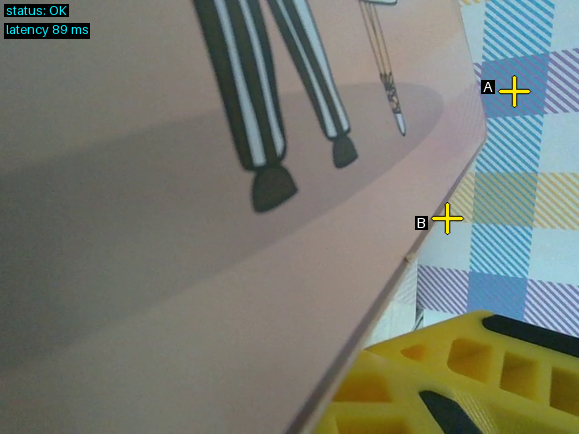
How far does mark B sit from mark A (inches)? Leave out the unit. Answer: 8.9
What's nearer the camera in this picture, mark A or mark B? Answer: mark A
